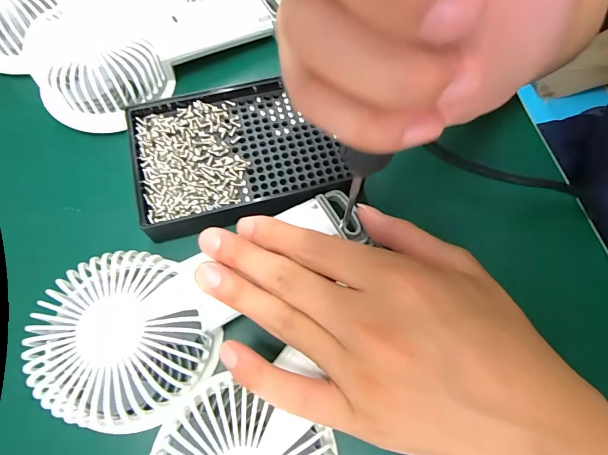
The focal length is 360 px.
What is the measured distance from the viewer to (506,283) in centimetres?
20.4

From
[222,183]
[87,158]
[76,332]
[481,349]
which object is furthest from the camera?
[87,158]

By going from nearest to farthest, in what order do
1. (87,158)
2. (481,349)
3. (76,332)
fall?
(481,349), (76,332), (87,158)

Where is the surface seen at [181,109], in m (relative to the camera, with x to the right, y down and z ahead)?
(-0.082, -0.079, 0.241)

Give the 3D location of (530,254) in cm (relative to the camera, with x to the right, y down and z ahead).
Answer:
(14.1, 1.7, 22.3)

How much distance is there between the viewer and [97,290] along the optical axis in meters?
0.171

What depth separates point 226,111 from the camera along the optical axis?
0.242m

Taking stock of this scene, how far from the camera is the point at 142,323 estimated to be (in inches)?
6.53

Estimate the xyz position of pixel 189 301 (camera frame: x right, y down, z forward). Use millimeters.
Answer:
(-57, 36, 176)

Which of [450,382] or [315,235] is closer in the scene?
[450,382]

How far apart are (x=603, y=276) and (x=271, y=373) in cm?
19.5

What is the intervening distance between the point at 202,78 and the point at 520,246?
0.831ft

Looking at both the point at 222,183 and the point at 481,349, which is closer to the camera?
the point at 481,349

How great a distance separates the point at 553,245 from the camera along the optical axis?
0.747 ft

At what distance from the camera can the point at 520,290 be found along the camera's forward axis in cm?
19.8

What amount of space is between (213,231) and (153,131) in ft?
0.314

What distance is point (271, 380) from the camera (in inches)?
5.96

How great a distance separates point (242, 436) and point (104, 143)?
229 millimetres

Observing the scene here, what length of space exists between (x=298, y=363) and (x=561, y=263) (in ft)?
0.557

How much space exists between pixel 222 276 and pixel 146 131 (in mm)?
121

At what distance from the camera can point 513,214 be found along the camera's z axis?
251mm

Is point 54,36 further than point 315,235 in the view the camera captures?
Yes

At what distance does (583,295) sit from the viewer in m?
0.194
